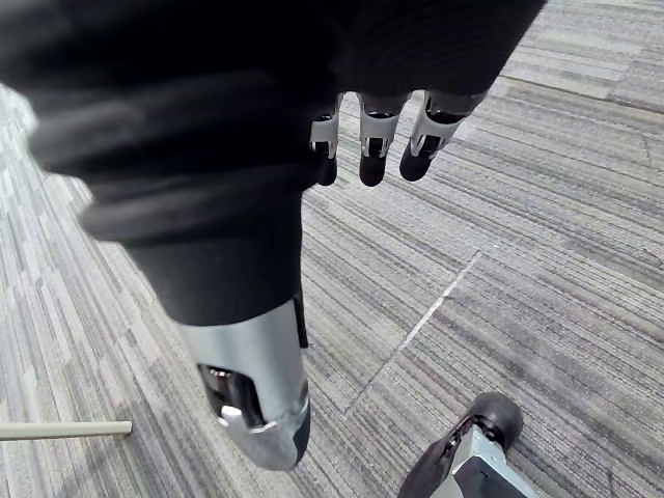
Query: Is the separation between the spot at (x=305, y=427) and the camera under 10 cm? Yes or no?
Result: Yes
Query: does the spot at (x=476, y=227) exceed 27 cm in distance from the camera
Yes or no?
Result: Yes
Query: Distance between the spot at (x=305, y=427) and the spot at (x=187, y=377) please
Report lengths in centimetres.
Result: 60.4
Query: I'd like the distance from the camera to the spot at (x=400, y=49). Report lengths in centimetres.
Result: 6.4
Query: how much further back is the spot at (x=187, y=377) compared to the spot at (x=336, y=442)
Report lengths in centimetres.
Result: 15.3
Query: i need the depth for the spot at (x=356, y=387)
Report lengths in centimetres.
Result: 46.6
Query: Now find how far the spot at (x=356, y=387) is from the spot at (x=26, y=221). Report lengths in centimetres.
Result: 146.0
